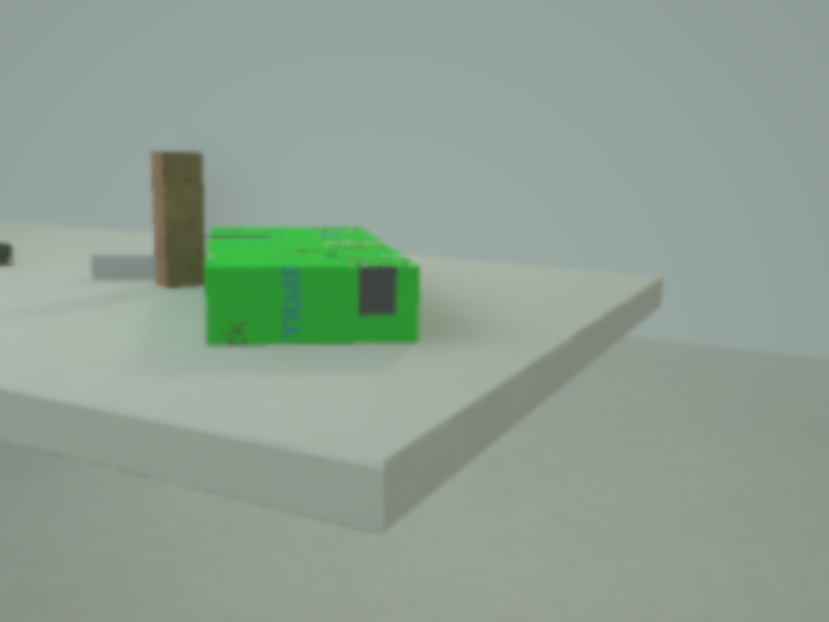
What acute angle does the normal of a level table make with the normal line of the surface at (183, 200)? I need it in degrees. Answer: 90°
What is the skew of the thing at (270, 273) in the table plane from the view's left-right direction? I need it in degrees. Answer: 78°
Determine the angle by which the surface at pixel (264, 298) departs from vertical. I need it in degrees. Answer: 0°
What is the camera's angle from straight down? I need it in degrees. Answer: 79°
